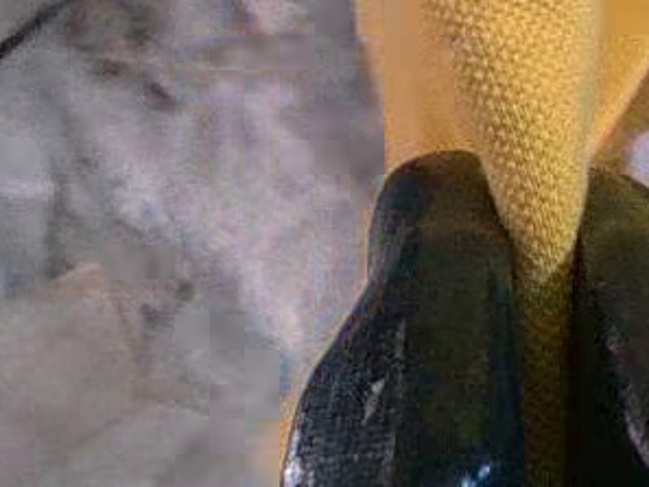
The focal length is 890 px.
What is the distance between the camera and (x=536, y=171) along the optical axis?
6.9 centimetres

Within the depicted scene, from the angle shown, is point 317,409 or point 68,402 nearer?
point 317,409

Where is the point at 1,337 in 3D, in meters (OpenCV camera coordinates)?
(-0.319, 0.090, 0.949)

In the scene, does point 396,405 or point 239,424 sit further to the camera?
point 239,424

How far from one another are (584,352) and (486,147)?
0.02m

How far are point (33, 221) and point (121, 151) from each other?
11.6 cm

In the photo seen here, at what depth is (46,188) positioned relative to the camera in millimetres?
1019

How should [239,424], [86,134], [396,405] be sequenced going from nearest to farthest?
[396,405]
[239,424]
[86,134]

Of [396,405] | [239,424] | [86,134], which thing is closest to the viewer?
[396,405]

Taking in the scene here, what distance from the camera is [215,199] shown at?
0.95m

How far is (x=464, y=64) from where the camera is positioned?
69 mm

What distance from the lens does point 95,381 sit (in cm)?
90.3

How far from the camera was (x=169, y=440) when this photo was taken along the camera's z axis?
2.831ft

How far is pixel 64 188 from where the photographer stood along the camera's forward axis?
39.85 inches

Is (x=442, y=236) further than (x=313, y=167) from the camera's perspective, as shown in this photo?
No

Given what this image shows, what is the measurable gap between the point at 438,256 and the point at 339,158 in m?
0.87

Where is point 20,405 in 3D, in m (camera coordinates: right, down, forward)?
(-0.286, 0.151, 0.915)

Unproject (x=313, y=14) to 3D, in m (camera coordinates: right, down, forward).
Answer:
(-0.014, -0.274, 1.038)

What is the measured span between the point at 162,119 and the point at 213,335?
0.28 metres

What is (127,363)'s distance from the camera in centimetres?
90.2

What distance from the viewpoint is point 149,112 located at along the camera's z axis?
1.03 metres

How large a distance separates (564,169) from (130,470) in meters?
0.84

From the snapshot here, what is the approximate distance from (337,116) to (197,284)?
229 mm
